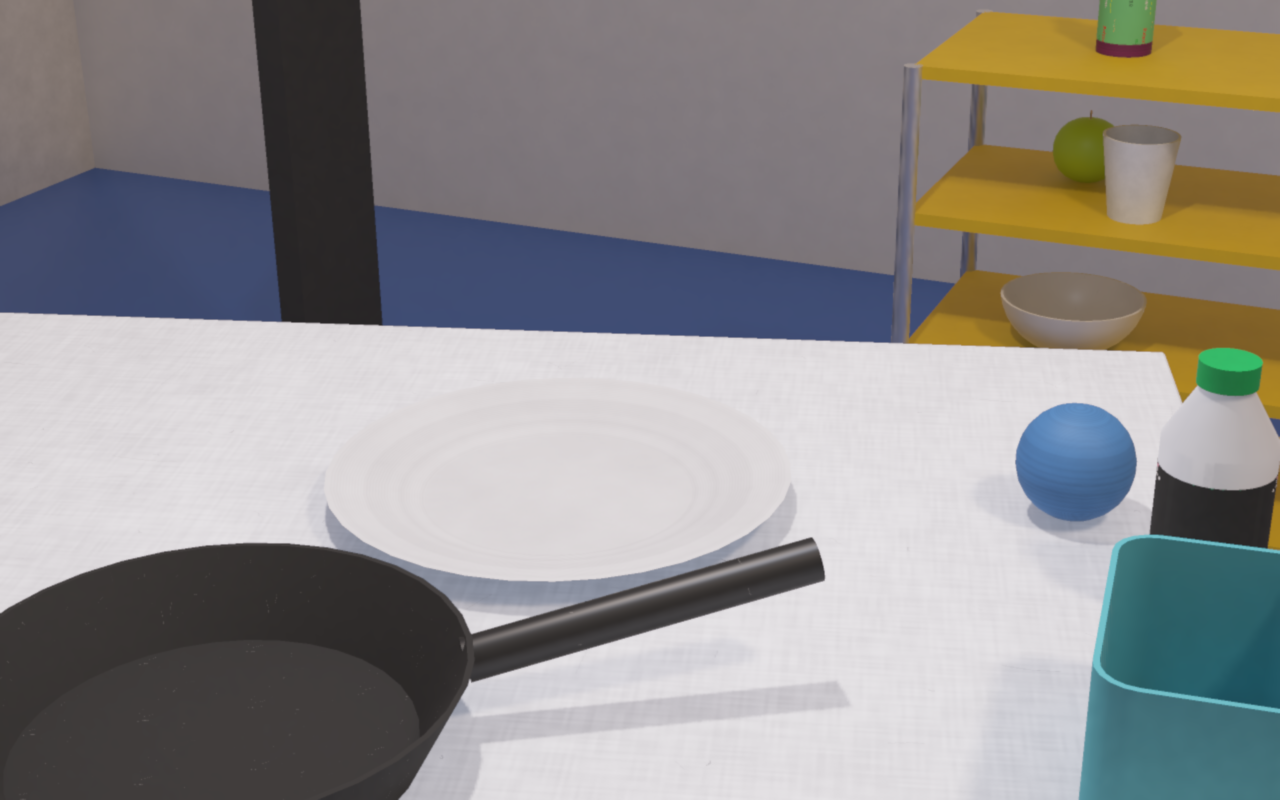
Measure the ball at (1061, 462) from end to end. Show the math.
True span ~ 6.5 cm
Endpoints: (1015, 462), (1136, 462)
Apparent span = 1136 - 1015 = 121 px
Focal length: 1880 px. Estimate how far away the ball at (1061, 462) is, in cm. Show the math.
Depth = focal length * true span / apparent span = 1880 * 6.5 / 121 = 101.0 cm
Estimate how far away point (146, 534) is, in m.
1.06
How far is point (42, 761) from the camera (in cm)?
84.6
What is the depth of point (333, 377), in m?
1.26
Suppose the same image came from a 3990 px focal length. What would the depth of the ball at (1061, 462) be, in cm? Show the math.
Depth = focal length * true span / apparent span = 3990 * 6.5 / 121 = 214.3 cm
